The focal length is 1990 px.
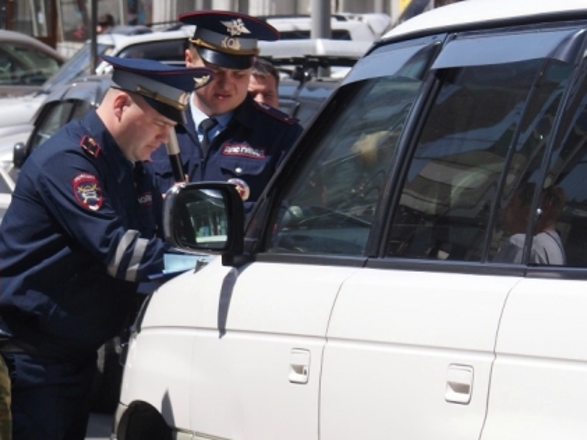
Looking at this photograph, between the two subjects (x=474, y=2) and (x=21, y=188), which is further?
(x=21, y=188)

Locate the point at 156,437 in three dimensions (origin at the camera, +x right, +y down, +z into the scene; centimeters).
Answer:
(-41, 66, 595)

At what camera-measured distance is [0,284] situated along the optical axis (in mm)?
5775

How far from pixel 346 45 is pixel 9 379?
8.66m

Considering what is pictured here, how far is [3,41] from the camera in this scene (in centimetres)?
2335

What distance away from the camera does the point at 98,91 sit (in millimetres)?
14086

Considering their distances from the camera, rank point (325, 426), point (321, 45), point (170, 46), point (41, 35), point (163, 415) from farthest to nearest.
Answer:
point (41, 35) → point (170, 46) → point (321, 45) → point (163, 415) → point (325, 426)

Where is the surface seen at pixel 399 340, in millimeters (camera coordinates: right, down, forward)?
(227, 259, 4282)

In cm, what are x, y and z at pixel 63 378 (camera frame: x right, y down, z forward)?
(-67, 46, 572)

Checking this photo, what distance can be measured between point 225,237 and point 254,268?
11 cm

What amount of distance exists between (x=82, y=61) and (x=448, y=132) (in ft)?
54.6

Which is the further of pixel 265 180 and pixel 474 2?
pixel 265 180

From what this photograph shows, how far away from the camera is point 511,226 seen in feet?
13.6

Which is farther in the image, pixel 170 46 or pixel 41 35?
pixel 41 35

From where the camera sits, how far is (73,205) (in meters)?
5.59

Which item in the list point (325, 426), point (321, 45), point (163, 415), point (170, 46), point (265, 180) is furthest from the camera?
point (170, 46)

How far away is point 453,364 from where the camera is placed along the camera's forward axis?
408 centimetres

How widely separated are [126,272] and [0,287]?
1.48 ft

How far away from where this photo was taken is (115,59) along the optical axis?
18.5 feet

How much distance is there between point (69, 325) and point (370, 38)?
19.3m

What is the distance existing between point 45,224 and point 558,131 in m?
2.03

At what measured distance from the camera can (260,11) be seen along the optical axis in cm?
4154

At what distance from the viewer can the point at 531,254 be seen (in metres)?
4.05
